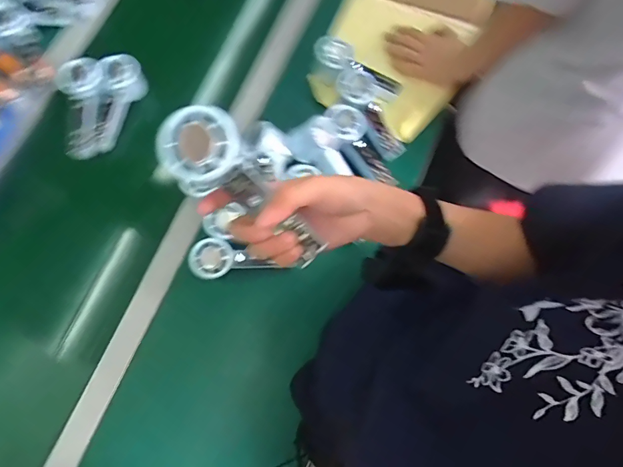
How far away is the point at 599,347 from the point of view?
227 mm

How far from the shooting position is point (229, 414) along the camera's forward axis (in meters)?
0.670

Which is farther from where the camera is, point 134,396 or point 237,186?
point 134,396

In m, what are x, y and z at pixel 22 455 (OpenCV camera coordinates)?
(-0.410, 0.315, 0.534)

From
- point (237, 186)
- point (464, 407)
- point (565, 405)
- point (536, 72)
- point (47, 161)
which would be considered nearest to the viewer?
point (565, 405)

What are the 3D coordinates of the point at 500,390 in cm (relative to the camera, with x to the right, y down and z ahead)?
(11.3, 9.5, 25.2)

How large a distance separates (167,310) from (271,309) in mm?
182

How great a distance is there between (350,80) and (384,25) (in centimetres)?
22.7

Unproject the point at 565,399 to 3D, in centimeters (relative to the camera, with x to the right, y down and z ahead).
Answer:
(13.6, 9.0, 22.9)

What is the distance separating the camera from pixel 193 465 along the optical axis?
2.047 ft

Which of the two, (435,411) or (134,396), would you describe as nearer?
(435,411)

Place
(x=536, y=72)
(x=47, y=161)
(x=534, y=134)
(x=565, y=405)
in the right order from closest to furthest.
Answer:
1. (x=565, y=405)
2. (x=536, y=72)
3. (x=534, y=134)
4. (x=47, y=161)

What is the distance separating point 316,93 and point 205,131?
0.449m

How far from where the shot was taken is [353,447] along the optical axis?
33.3 centimetres

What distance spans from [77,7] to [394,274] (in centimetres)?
72.9

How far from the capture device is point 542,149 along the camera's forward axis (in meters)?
0.656

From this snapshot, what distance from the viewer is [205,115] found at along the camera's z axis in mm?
298

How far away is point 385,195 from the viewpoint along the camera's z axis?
356 mm

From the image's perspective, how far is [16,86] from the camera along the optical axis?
0.625 meters

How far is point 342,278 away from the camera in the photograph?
2.180 ft

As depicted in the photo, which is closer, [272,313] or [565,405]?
[565,405]

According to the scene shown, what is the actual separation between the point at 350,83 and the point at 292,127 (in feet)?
0.464

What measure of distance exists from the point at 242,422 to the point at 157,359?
180 mm
